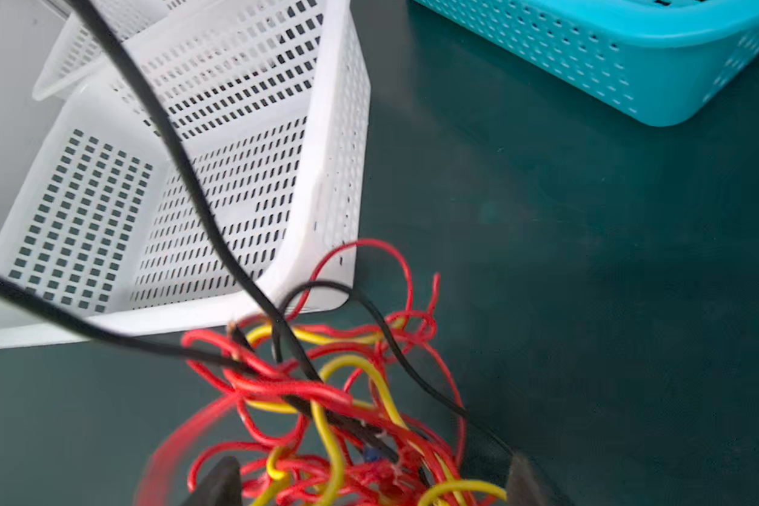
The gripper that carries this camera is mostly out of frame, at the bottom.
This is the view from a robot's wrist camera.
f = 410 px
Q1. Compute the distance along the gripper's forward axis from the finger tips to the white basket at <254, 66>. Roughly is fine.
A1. 34 cm

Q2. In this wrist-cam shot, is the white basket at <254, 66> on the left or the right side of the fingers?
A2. Left

